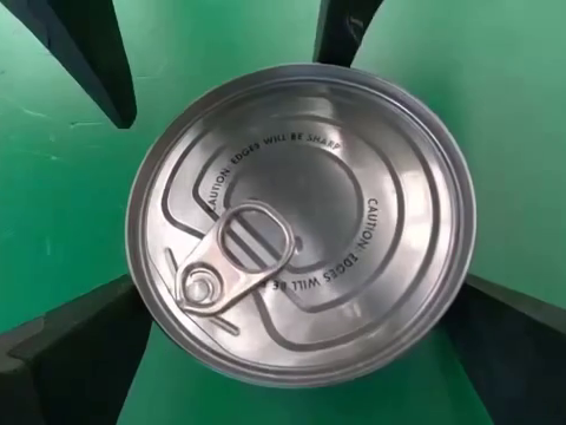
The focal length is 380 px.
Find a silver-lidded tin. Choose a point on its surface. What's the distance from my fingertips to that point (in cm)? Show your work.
Where the fingertips would meet: at (298, 282), depth ≈ 11.0 cm
Silver-lidded tin: at (308, 145), depth ≈ 8.6 cm
Forward = object depth - fingertip depth = 8.6 - 11.0 = -2.4 cm
Right of the fingertips ≈ 0.0 cm
Down from the fingertips ≈ -3.5 cm
Total distance = √(forward² + right² + down²) = √((-2.4)² + 0.0² + (-3.5)²) = 4.2 cm
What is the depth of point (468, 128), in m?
0.129
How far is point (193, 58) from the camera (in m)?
0.164
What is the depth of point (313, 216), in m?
0.082
